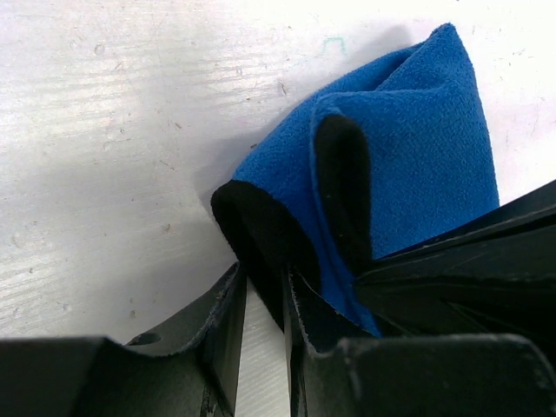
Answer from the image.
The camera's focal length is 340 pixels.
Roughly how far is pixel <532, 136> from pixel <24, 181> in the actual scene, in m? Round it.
about 0.32 m
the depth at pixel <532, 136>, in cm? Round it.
about 26 cm
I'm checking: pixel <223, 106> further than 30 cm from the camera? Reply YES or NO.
NO
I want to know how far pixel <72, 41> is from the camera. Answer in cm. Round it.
about 11 cm
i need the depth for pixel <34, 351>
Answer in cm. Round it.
about 3 cm
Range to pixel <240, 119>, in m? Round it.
about 0.14 m
